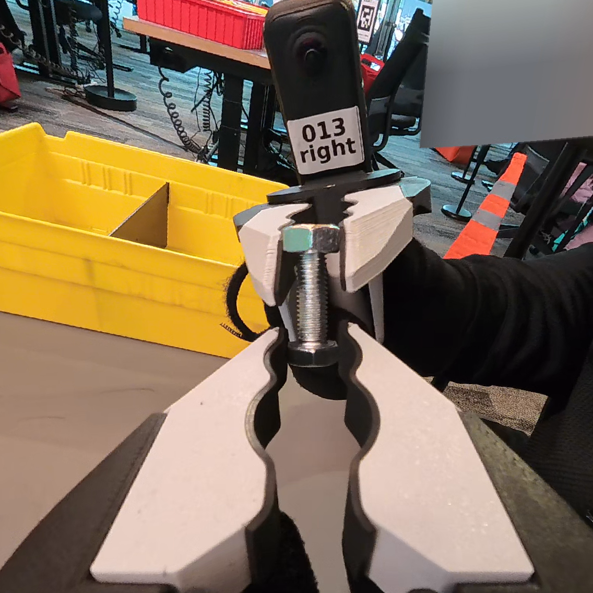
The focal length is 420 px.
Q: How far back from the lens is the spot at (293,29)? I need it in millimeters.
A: It's 227 millimeters away.
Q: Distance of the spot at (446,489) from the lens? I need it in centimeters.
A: It's roughly 6.9 centimeters from the lens.
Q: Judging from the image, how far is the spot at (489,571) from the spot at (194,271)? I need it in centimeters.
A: Somewhere around 30.6 centimeters.
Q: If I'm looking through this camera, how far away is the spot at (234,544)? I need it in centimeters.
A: Its depth is about 6.1 centimeters.
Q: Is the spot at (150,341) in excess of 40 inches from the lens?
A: No.
